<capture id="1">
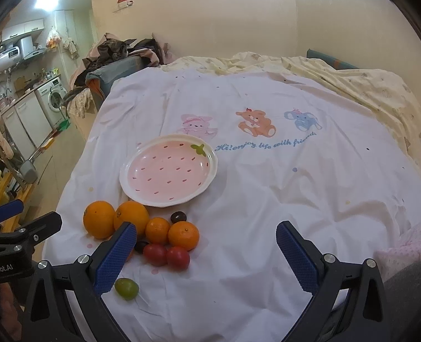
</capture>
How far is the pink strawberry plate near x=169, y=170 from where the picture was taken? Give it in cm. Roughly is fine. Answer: The depth is 35 cm.
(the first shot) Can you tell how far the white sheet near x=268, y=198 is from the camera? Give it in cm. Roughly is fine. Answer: That's 28 cm.
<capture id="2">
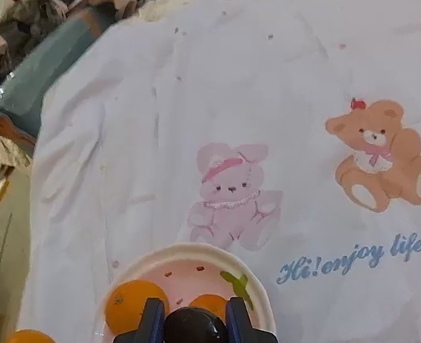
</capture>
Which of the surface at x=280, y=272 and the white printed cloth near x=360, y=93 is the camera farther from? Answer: It's the white printed cloth near x=360, y=93.
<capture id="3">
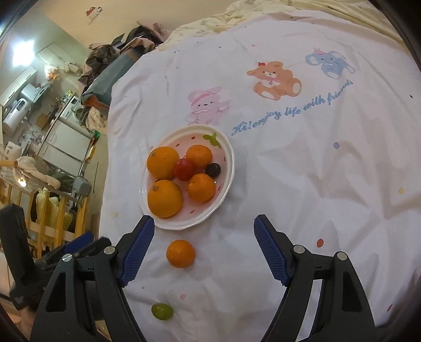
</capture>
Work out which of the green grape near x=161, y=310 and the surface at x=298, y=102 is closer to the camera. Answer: The green grape near x=161, y=310, it seems.
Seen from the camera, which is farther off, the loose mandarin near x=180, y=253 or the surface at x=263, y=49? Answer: the surface at x=263, y=49
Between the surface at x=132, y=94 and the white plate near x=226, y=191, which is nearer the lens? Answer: Pretty sure it's the white plate near x=226, y=191.
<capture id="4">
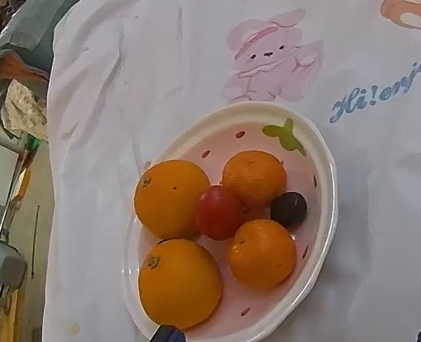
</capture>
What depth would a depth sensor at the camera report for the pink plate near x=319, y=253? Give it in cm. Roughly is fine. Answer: About 20 cm from the camera.
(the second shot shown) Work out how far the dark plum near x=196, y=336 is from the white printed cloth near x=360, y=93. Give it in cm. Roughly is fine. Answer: They're about 33 cm apart.
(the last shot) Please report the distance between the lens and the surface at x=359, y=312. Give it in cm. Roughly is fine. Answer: Estimated at 18 cm.
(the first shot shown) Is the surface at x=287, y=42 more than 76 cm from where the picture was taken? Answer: Yes
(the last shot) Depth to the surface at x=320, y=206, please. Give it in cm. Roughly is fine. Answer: Roughly 22 cm.
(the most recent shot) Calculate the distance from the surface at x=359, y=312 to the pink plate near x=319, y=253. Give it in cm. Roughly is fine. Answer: About 4 cm.
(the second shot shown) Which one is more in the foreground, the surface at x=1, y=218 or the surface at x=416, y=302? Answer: The surface at x=416, y=302, it seems.
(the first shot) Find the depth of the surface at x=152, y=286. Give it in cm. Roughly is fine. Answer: Depth: 17 cm.
